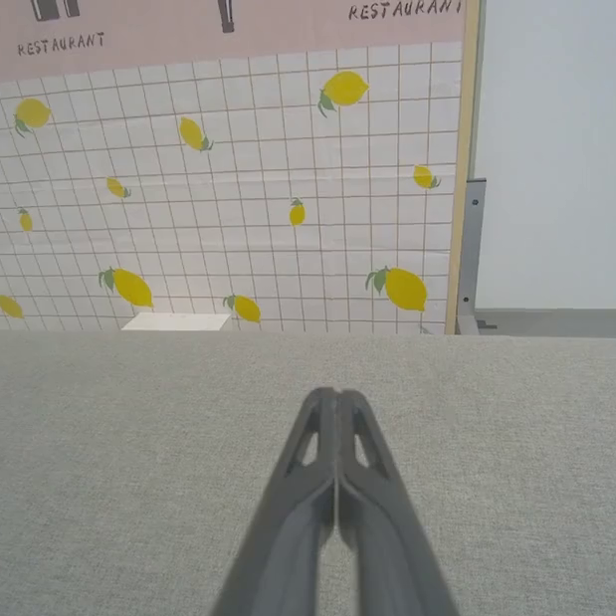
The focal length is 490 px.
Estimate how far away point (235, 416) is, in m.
0.370
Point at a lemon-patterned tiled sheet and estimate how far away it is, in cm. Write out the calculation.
Position in the image: (219, 185)
Endpoints: (150, 66), (150, 309)
Apparent span = 309 - 66 = 243 px
Actual span ~ 48.1 cm
Depth = focal length * actual span / apparent span = 490 * 48.1 / 243 = 97.0 cm
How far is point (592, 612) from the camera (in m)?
0.226
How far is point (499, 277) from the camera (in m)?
1.116
